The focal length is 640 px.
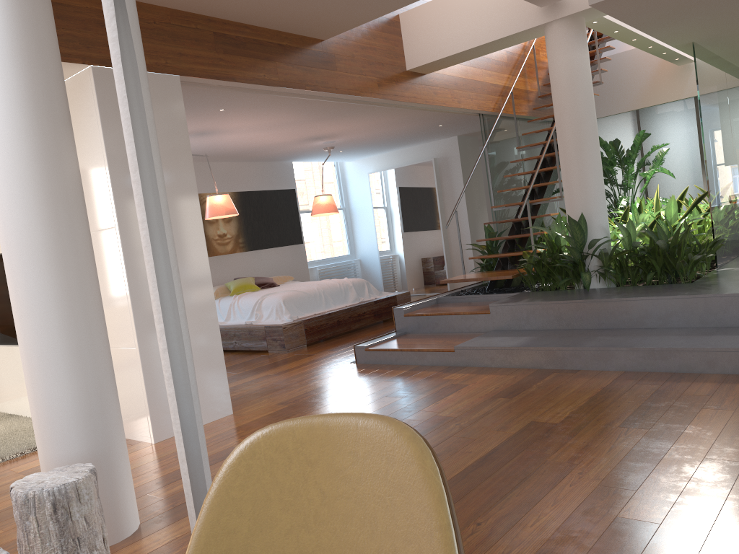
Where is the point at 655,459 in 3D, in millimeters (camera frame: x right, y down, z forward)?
(1164, 744, 2603)

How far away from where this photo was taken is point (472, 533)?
2209 millimetres

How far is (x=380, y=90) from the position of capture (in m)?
5.81

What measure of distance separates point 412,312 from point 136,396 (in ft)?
8.73

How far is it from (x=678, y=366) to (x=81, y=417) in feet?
10.6

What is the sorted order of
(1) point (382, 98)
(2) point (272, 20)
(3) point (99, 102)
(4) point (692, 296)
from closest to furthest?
1. (3) point (99, 102)
2. (4) point (692, 296)
3. (2) point (272, 20)
4. (1) point (382, 98)

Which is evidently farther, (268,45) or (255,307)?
(255,307)

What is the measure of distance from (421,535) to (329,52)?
4.86 meters

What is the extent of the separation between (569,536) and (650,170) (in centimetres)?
717

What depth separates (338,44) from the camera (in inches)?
213

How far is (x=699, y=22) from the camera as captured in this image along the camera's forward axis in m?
4.70

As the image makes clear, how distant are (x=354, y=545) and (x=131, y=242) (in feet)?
10.3

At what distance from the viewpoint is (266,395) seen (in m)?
4.73

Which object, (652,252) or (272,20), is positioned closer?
(272,20)

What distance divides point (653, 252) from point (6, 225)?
4376 millimetres

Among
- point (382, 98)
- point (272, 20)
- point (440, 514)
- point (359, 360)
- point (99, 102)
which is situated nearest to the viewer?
point (440, 514)

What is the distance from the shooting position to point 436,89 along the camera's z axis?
6.53 metres

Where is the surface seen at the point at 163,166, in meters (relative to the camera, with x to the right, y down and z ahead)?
(-1.30, -0.70, 4.05)

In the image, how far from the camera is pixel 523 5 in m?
5.33

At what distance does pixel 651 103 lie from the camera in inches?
346

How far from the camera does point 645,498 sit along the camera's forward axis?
2.28m

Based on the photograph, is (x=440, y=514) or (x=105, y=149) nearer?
(x=440, y=514)

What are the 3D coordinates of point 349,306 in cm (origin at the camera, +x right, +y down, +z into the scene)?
(-23, 34, 730)
